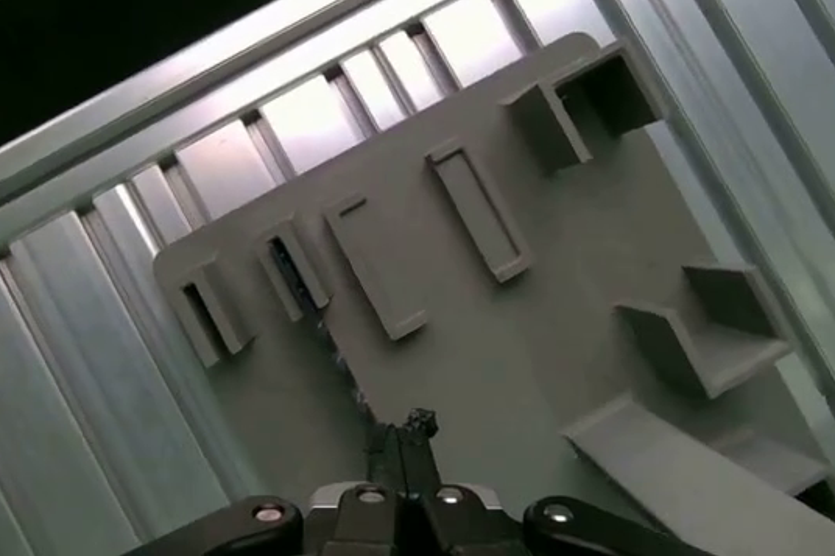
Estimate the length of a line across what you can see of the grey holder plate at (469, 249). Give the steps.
Real span ≈ 20.4 cm
Edges: (264, 472), (704, 241)
Apparent span = √((704 - 264)² + (472 - 241)²) = 497 px
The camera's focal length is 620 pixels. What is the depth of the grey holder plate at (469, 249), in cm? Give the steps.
Depth = focal length · real span / apparent span = 620 · 20.4 / 497 = 25.4 cm
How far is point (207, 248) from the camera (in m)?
0.25
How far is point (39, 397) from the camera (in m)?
0.25
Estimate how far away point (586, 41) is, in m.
0.26
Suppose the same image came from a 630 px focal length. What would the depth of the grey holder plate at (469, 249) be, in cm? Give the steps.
Depth = focal length · real span / apparent span = 630 · 20.4 / 497 = 25.9 cm
